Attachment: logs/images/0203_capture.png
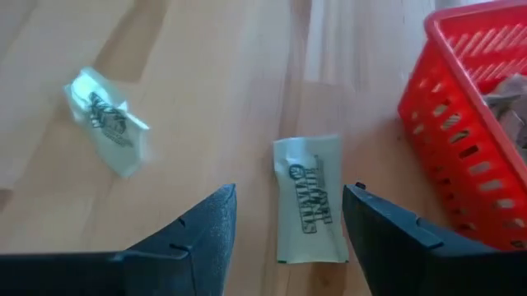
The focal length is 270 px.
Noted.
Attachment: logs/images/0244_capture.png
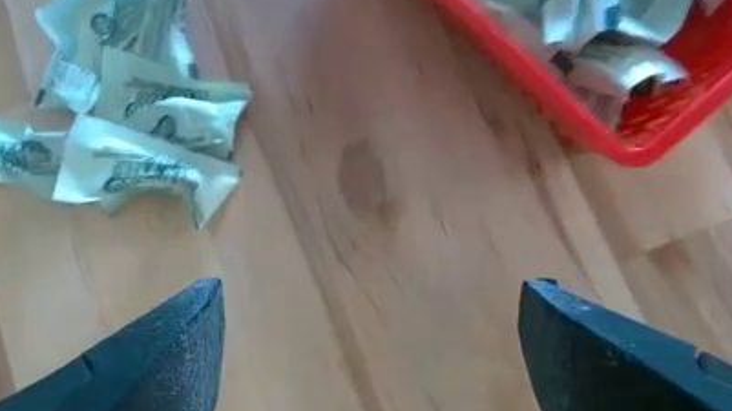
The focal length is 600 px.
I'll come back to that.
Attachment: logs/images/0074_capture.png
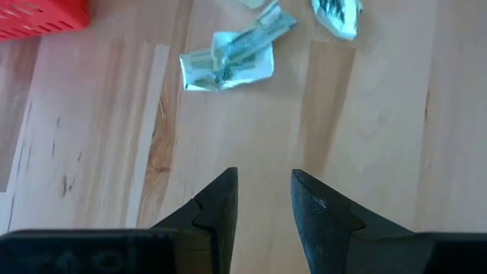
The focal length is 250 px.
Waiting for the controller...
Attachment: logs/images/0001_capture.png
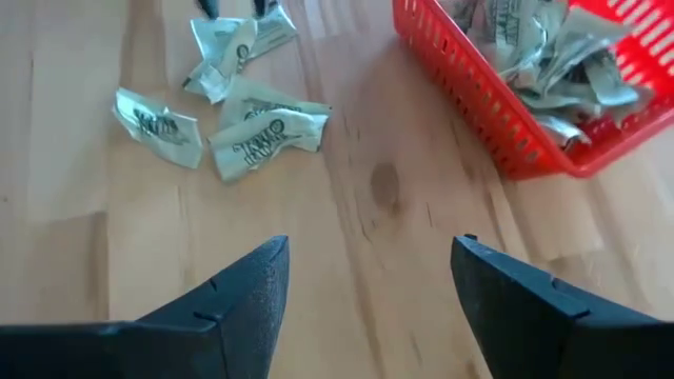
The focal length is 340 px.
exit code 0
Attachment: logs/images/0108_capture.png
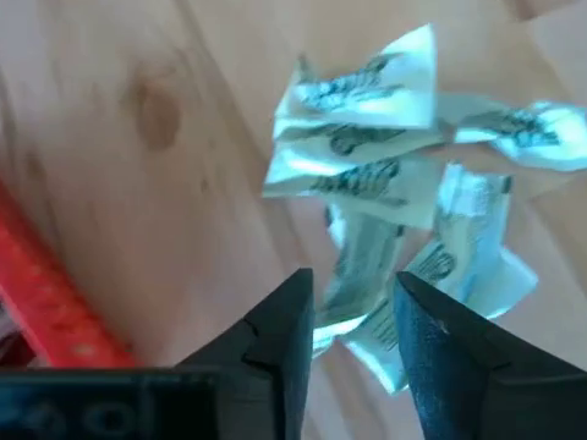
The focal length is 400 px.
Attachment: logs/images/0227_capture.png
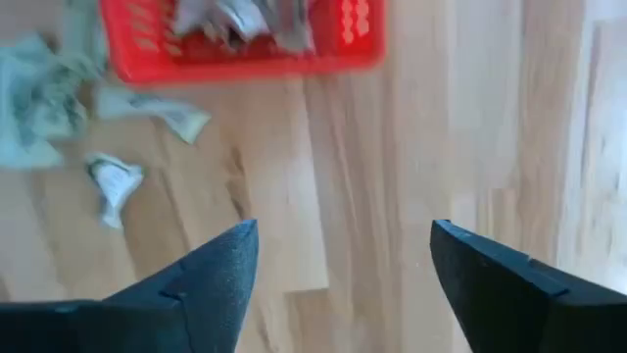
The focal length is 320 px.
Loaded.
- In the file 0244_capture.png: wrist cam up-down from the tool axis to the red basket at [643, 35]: up by 0.041 m
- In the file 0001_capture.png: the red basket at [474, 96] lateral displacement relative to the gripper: right by 0.058 m
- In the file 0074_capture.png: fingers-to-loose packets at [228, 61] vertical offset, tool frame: up by 0.048 m
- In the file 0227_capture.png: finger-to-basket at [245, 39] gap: 0.124 m
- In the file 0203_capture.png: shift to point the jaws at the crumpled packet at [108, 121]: left by 0.095 m, up by 0.020 m
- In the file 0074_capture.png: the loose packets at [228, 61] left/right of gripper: left
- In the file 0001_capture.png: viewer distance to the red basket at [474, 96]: 0.176 m
